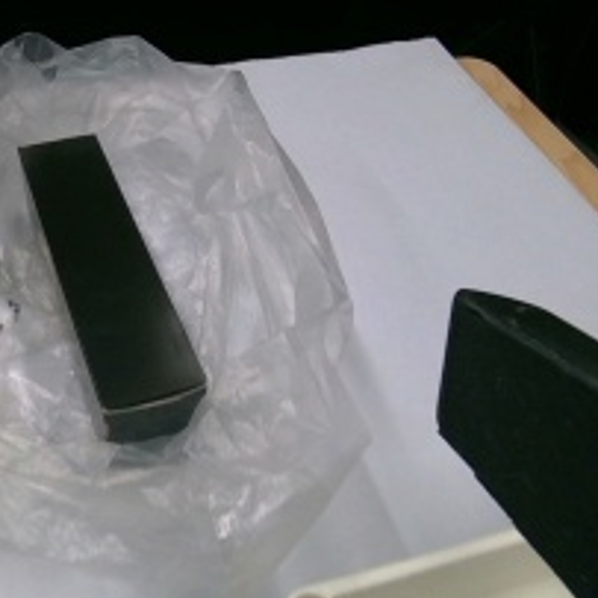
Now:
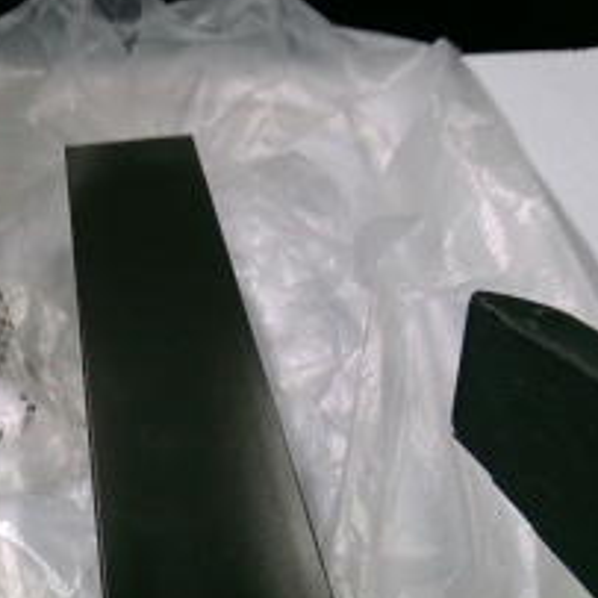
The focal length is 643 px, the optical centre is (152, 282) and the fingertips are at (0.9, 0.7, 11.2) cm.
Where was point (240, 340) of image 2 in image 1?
[144, 260]
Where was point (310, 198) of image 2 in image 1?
[174, 166]
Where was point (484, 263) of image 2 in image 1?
[254, 191]
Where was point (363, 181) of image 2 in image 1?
[202, 151]
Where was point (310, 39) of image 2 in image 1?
[161, 69]
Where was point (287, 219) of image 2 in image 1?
[159, 181]
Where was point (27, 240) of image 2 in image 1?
out of view
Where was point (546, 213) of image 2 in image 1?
[279, 162]
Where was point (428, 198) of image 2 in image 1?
[226, 161]
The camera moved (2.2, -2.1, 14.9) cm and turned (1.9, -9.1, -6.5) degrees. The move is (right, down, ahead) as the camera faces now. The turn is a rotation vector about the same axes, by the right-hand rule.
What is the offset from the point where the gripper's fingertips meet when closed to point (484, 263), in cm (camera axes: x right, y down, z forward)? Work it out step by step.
In image 1: (254, 191)
Lens distortion: small
With the camera's turn undone = (254, 191) rotated by (-1.9, 9.1, 6.5) degrees = (370, 228)
Parallax in x = 370 − 484 = -114 px
Pixels from centre = 370 − 152 = 218 px
Depth = (focal length × move right − pixels from centre × move ahead) ÷ parallax = (643 × 2.2 − 218 × 14.9) ÷ (-114) = (1414.6 − 3248.2) ÷ (-114) = -1833.6 ÷ (-114) = 16.1 cm
Right of the camera = (x − centre x) × depth ÷ focal length = (484 − 152) × 16.1 ÷ 643 = 8.3 cm
Down from the camera = (y − centre y) × depth ÷ focal length = (263 − 282) × 16.1 ÷ 643 = -0.5 cm
From the fingertips = (right, down, depth) − fingertips = (8.3, -0.5, 16.1) − (0.9, 0.7, 11.2) = (7.4, -1.2, 4.9) cm
Between the fingers? no
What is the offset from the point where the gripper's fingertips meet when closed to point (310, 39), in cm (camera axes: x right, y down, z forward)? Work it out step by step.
In image 1: (161, 69)
Lens distortion: small
With the camera's turn undone = (161, 69) rotated by (-1.9, 9.1, 6.5) degrees = (287, 97)
Parallax in y = 97 − 39 = 58 px
Pixels from centre = 97 − 282 = -185 px
Depth = (focal length × move down − pixels from centre × move ahead) ÷ parallax = (643 × (-2.1) − (-185) × 14.9) ÷ 58 = (-1350.3 − (-2756.5)) ÷ 58 = 1406.2 ÷ 58 = 24.2 cm
Right of the camera = (x − centre x) × depth ÷ focal length = (310 − 152) × 24.2 ÷ 643 = 5.9 cm
Down from the camera = (y − centre y) × depth ÷ focal length = (39 − 282) × 24.2 ÷ 643 = -9.1 cm
From the fingertips = (right, down, depth) − fingertips = (5.9, -9.1, 24.2) − (0.9, 0.7, 11.2) = (5.0, -9.8, 13.0) cm
Between the fingers? no
